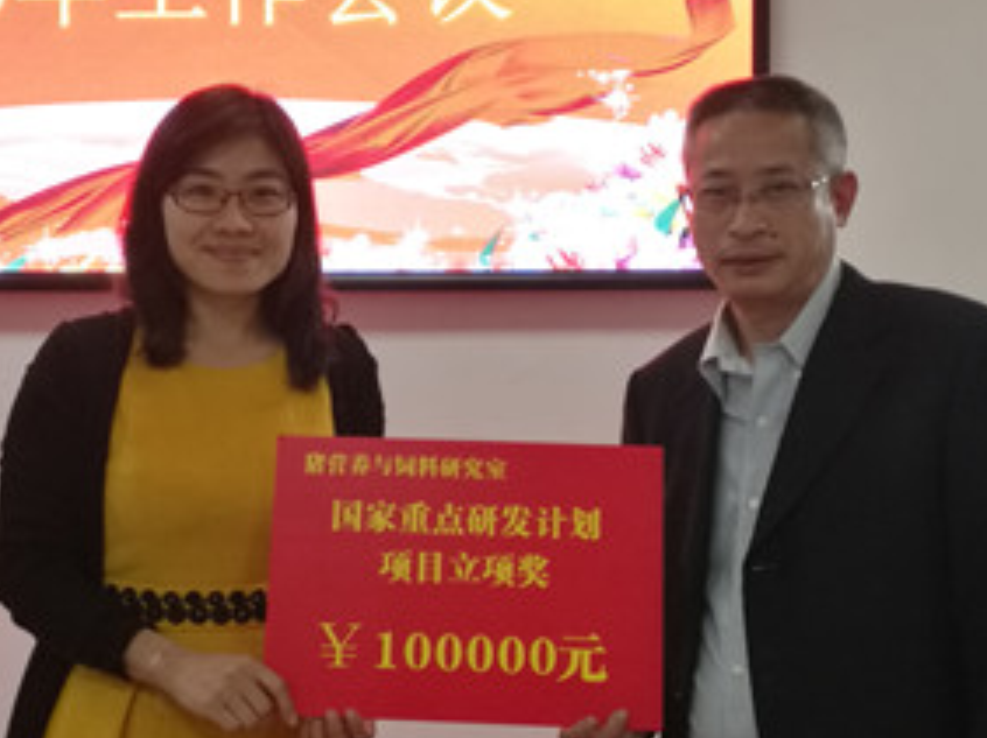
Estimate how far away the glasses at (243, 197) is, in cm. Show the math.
Opposite edges: (166, 197), (295, 200)
Physical span ≈ 13.8 cm
Span in pixels = √((295 - 166)² + (200 - 197)²) = 129 px
Focal length ≈ 1640 px
Distance = focal length · physical span / span in pixels = 1640 · 13.8 / 129 = 175.4 cm
